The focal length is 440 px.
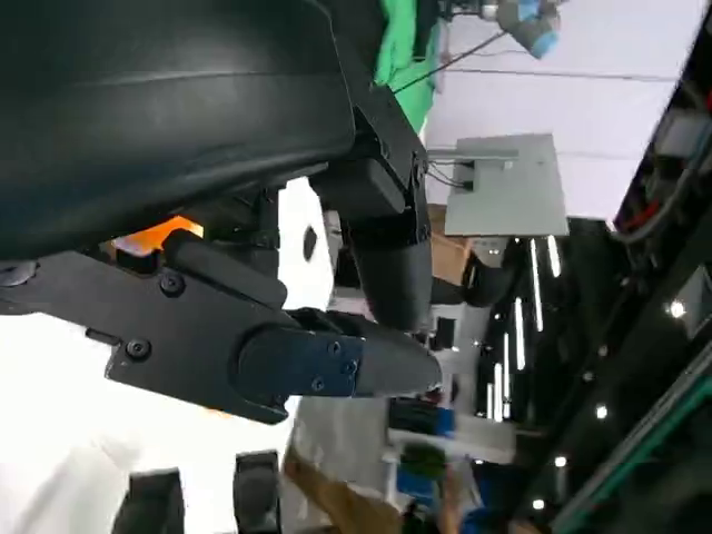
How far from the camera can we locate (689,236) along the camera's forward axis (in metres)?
3.095

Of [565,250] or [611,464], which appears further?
[565,250]

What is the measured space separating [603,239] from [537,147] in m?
3.495

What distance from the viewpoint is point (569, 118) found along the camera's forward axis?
2074 millimetres

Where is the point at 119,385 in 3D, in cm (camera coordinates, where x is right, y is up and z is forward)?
(-17.2, -8.3, 30.9)

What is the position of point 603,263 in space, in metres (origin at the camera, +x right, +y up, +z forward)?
(2.419, 0.055, 4.360)

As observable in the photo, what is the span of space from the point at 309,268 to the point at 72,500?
50.3 cm

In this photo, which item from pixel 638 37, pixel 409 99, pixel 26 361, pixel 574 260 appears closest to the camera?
pixel 26 361

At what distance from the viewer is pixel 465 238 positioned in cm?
136.9

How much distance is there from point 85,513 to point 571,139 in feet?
7.738

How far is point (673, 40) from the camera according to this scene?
5.824 feet

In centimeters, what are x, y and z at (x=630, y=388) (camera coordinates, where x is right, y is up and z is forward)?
(222.9, -100.4, 360.4)

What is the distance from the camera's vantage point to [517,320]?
5.440 metres

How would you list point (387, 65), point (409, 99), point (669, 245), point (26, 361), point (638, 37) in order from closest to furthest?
point (26, 361) → point (387, 65) → point (409, 99) → point (638, 37) → point (669, 245)

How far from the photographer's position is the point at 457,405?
561.6cm

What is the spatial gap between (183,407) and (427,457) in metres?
5.360

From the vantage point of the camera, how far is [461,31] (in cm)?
188.5

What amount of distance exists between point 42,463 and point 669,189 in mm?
4026

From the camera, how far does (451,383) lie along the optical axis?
5699 mm

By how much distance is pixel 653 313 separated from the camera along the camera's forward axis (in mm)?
3340

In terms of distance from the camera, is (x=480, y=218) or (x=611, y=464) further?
(x=611, y=464)

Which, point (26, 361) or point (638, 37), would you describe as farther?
point (638, 37)

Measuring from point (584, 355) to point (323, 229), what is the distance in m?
4.455
